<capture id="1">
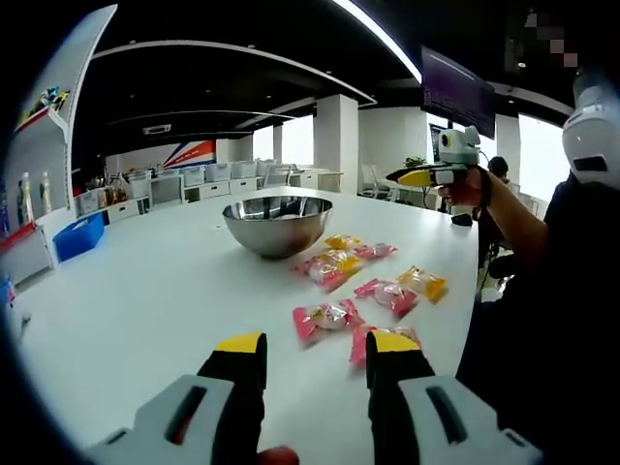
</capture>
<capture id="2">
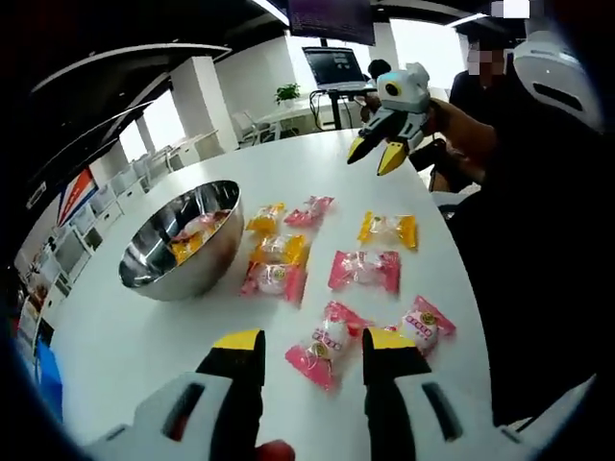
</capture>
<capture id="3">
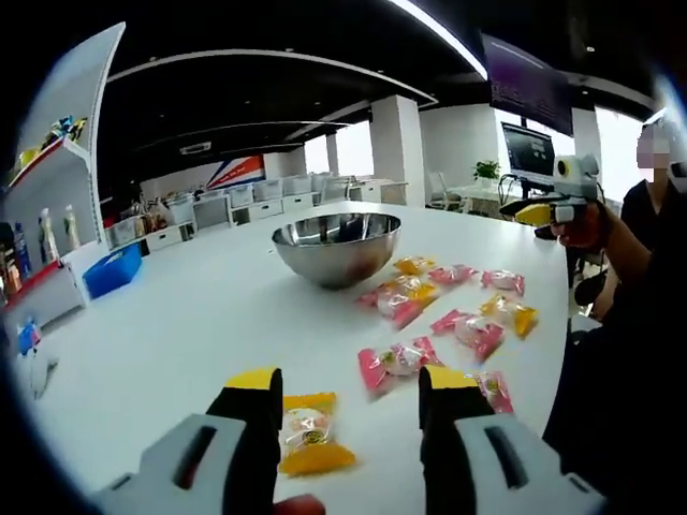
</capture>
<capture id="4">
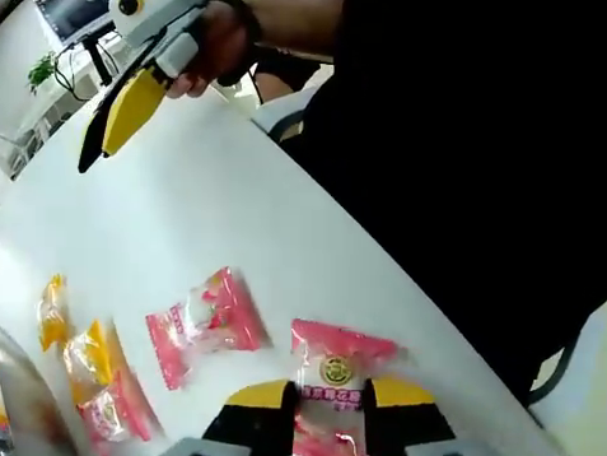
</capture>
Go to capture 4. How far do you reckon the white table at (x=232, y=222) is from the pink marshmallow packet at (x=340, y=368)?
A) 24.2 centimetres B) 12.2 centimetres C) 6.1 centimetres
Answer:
B
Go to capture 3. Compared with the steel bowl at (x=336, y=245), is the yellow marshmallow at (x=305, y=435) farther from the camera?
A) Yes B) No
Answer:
B
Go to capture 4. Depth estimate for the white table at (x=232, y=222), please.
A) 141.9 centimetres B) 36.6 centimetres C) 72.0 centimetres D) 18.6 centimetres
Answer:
D
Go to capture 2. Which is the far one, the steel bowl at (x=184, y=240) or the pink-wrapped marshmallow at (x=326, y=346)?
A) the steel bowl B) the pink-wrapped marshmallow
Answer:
A
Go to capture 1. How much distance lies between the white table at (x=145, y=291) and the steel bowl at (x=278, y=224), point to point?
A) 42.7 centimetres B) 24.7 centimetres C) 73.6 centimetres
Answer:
B
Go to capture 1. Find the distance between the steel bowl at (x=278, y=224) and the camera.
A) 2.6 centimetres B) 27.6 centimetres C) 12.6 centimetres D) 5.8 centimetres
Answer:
B
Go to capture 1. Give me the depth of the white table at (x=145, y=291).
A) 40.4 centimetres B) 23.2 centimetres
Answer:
B
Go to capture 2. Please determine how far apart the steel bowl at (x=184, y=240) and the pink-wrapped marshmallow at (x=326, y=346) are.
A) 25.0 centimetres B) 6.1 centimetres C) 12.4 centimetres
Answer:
A
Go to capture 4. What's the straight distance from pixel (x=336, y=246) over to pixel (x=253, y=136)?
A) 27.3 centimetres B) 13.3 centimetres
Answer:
B
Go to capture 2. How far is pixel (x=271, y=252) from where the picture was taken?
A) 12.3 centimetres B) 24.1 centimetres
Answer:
B
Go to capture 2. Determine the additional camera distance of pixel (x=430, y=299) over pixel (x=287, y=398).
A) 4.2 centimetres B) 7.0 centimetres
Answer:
A
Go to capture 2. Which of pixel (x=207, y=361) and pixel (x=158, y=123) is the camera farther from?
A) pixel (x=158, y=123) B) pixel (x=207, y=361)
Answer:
A
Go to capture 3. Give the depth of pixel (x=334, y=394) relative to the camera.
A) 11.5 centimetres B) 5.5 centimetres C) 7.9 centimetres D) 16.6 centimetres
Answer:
D
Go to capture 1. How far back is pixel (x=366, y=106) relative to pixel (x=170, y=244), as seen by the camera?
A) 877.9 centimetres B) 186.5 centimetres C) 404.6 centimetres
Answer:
C
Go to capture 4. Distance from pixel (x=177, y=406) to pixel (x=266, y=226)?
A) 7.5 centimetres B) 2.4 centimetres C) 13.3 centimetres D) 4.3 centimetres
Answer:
C
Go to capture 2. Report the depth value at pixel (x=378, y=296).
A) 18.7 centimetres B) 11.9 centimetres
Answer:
A
